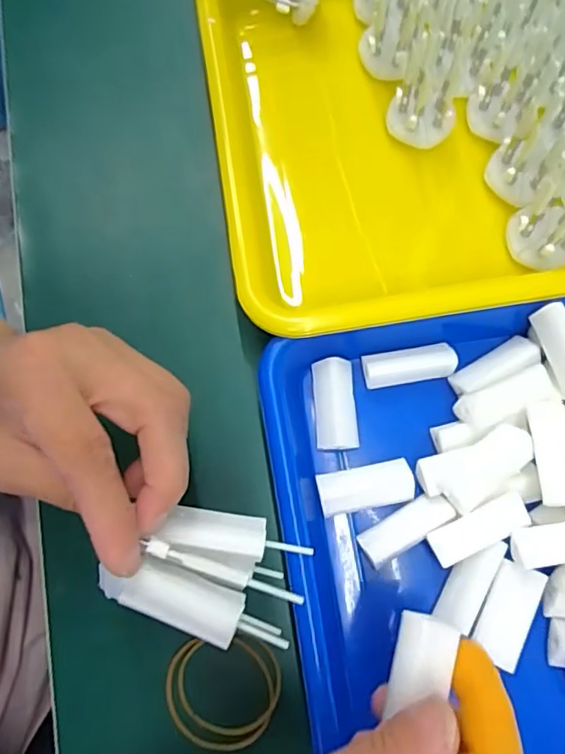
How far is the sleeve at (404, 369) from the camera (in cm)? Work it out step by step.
Edge pixels: (363, 373), (458, 358)
Real size ≈ 4.9 cm
Size in pixels = √((458 - 363)² + (373 - 358)²) = 96 px
Focal length ≈ 570 px
Depth = focal length × real size / size in pixels = 570 × 4.9 / 96 = 29.1 cm
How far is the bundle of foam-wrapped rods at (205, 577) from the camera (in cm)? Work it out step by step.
Edge pixels: (99, 564), (288, 648)
Real size ≈ 7.8 cm
Size in pixels = √((288 - 99)² + (648 - 564)²) = 207 px
Depth = focal length × real size / size in pixels = 570 × 7.8 / 207 = 21.5 cm
